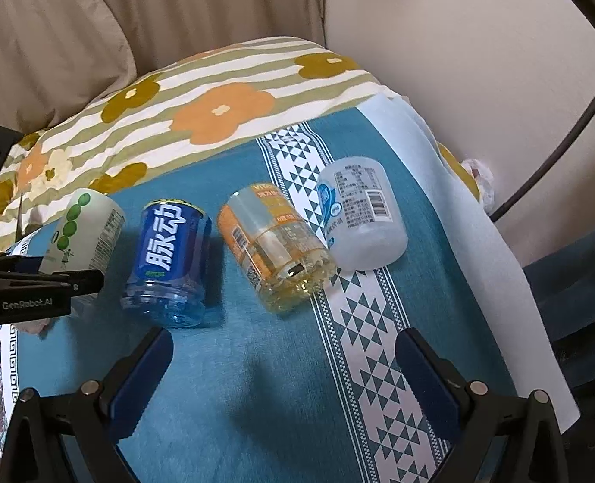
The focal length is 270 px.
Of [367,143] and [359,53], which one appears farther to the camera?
[359,53]

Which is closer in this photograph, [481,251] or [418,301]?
[481,251]

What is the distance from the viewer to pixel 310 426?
15.7cm

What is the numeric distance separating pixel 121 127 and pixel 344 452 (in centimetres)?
94.1

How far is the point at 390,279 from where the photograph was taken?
209mm

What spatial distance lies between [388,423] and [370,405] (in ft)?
0.072

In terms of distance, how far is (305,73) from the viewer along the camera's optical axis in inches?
27.82

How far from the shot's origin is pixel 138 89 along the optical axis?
73.6 cm

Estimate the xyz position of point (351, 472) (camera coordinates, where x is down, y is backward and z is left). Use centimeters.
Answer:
(16.8, -13.6, -4.3)

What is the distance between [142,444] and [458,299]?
29.7 centimetres

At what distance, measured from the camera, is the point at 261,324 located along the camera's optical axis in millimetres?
197

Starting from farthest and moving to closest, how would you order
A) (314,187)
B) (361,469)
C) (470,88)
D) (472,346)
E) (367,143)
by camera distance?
(470,88), (367,143), (314,187), (472,346), (361,469)

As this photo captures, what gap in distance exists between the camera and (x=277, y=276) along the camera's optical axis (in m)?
0.157

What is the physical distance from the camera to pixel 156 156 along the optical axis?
0.574 m

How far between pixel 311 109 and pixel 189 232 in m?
0.538

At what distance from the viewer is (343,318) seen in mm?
196

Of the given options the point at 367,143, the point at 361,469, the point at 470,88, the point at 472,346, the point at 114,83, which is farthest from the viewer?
the point at 114,83

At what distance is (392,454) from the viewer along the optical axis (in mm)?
140

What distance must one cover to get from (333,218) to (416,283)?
0.093 m

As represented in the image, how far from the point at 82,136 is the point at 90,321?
88.2 cm

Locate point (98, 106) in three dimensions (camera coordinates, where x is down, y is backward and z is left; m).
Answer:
(-0.567, -0.739, 0.786)

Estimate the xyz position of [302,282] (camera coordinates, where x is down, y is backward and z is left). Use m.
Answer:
(0.026, -0.168, -0.003)

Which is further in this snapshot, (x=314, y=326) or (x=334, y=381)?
(x=314, y=326)
